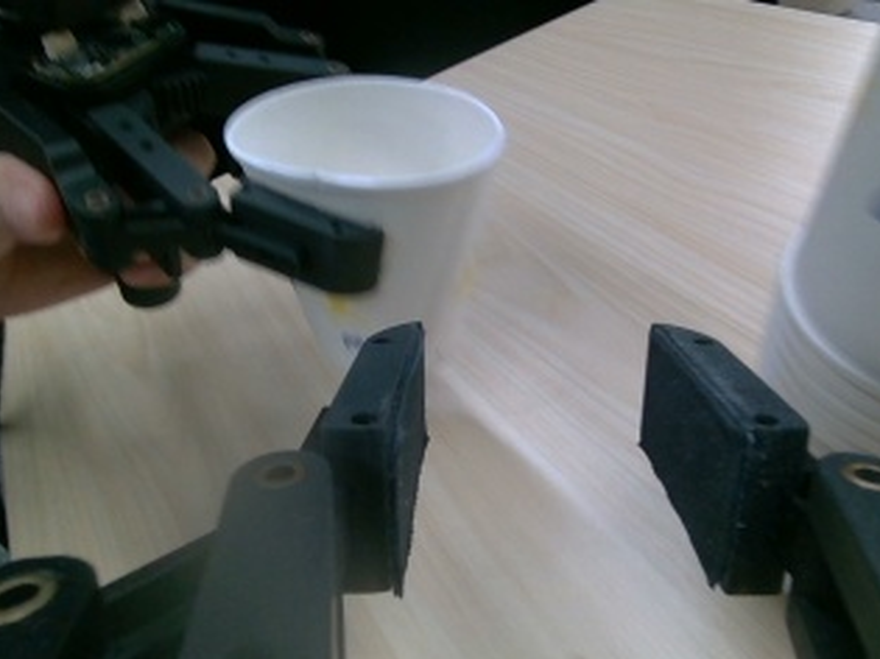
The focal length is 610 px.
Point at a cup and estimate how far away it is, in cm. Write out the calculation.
Location: (378, 146)
Edge pixels: (338, 78), (446, 314)
Size in pixels = sqrt((446 - 338)^2 + (314 - 78)^2) = 260 px
Actual size: about 8.3 cm
Depth = focal length * actual size / size in pixels = 610 * 8.3 / 260 = 19.5 cm
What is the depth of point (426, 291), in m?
0.18
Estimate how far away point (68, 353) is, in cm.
33.1
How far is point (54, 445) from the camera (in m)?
0.28
